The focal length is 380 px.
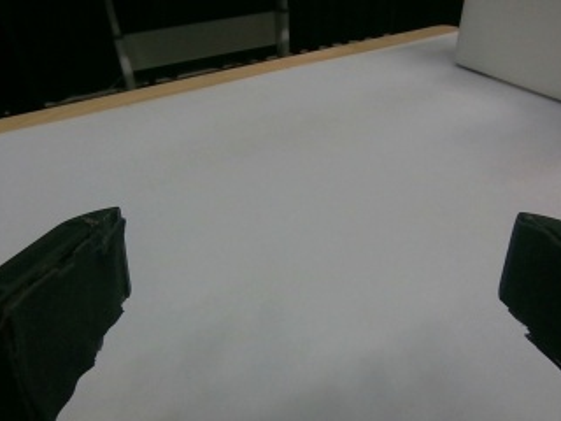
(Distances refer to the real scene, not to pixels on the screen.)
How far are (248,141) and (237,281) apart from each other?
0.158 metres

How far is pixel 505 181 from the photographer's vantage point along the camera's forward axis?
27.8cm

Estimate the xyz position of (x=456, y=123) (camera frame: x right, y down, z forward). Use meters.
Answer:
(0.163, -0.080, 0.352)

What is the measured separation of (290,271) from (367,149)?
5.88 inches

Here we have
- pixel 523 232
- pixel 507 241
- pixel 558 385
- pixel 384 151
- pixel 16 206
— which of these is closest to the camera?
pixel 523 232

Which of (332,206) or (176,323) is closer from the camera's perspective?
(176,323)

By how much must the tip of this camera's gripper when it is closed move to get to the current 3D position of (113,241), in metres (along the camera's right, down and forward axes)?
(-0.046, 0.000, -0.031)

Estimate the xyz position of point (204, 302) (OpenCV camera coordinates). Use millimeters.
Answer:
(-40, 48, 198)

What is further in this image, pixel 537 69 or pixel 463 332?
pixel 537 69

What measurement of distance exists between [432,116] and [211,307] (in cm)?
28.4

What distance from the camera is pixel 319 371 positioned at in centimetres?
16.8

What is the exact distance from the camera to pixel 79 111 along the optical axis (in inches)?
16.80

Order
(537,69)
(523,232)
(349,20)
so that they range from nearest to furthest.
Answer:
(523,232)
(537,69)
(349,20)

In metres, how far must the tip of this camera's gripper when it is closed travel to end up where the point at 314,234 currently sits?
0.126

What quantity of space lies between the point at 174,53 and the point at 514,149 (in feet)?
5.383

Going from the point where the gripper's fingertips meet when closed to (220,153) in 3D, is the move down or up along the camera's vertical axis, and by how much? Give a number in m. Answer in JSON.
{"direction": "up", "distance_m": 0.054}

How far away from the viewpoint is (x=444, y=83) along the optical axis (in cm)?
42.8

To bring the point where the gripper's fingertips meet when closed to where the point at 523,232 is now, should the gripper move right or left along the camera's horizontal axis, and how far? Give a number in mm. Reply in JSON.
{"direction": "right", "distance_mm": 44}

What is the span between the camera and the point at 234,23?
1.714 metres

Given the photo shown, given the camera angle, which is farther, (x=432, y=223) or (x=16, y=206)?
(x=16, y=206)

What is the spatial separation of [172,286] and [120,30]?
1607 millimetres

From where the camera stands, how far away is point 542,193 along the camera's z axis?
10.48 inches

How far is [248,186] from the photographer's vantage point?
0.912 feet

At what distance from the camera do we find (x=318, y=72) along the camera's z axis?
460 millimetres

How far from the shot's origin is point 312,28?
212.0 cm

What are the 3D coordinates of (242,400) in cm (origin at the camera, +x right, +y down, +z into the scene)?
(-1.6, 8.0, 15.8)

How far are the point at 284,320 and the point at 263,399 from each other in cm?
4.0
